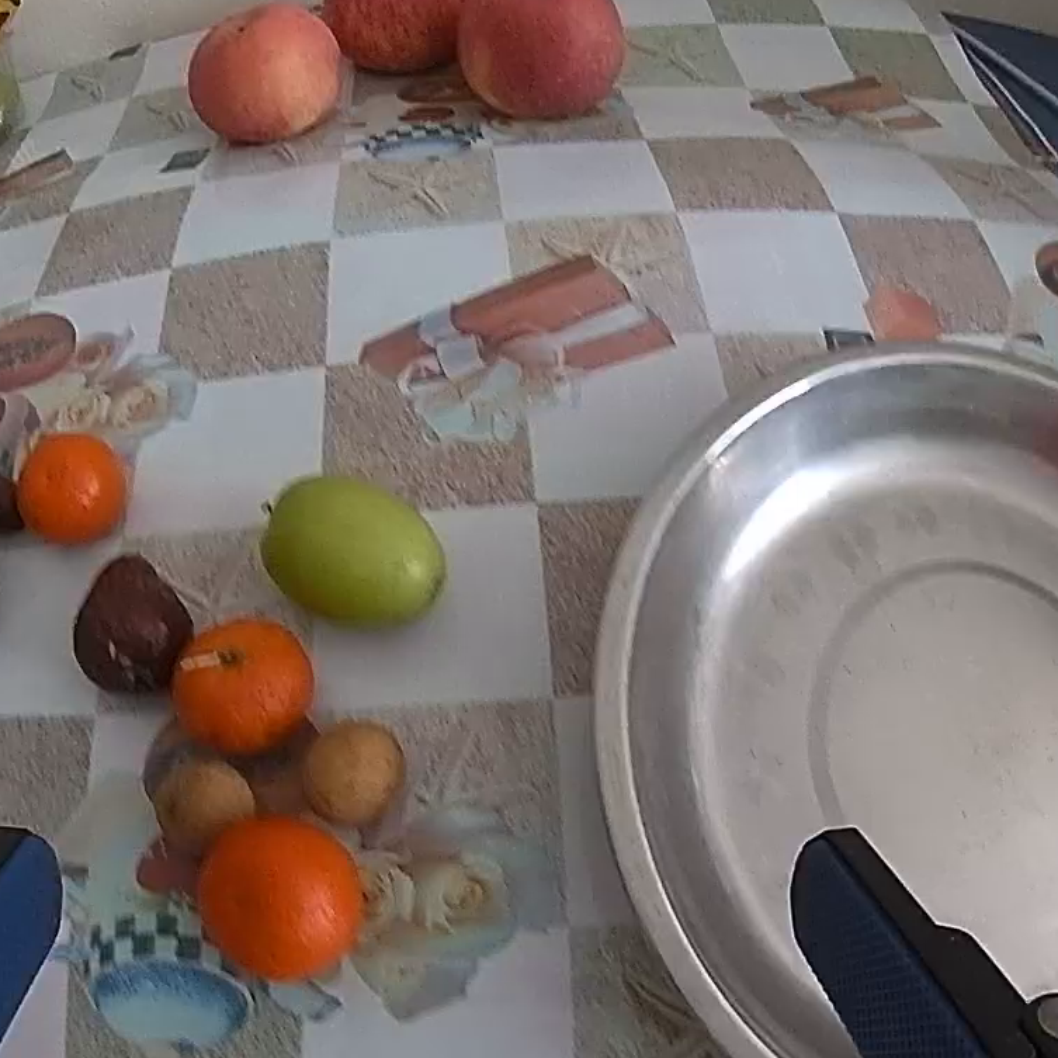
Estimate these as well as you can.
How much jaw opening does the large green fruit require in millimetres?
The width across the large green fruit works out to 49 millimetres.
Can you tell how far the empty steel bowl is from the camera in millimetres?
From the lens, the empty steel bowl is about 201 millimetres away.
